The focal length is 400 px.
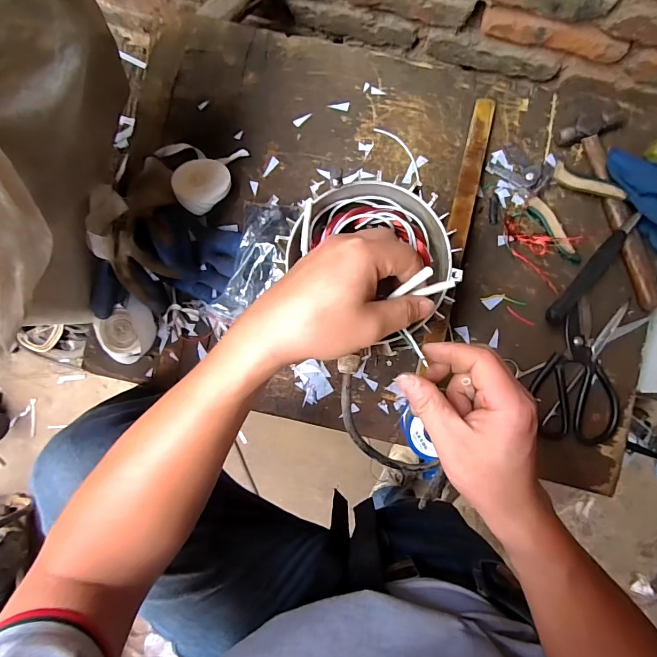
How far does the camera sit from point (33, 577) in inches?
9.42

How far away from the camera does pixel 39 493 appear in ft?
1.015

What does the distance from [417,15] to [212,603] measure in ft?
2.608

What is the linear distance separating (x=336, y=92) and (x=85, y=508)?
0.486m

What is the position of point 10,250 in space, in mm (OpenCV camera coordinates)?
(-193, -47, 247)

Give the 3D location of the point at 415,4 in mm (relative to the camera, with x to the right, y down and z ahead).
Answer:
(127, -471, 579)

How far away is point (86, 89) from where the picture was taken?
30.6 cm

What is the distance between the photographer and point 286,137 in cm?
48.4

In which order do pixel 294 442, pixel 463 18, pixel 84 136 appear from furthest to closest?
pixel 294 442 → pixel 463 18 → pixel 84 136

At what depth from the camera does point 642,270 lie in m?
0.452

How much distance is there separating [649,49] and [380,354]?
0.577 metres

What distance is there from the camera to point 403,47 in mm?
661

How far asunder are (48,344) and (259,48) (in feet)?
4.076

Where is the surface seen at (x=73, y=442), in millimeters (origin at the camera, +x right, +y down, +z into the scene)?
(-203, 92, 321)

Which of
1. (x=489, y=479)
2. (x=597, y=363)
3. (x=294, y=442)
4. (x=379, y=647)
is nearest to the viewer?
(x=489, y=479)

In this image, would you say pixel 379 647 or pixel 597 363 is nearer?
pixel 379 647

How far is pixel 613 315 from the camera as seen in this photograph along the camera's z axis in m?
0.462

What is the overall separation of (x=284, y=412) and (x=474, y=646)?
28.5 centimetres

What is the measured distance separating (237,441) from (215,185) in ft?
3.234

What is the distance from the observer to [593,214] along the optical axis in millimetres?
465

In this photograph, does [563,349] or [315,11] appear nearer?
[563,349]

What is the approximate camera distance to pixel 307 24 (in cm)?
66.2

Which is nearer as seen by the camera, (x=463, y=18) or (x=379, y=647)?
(x=379, y=647)
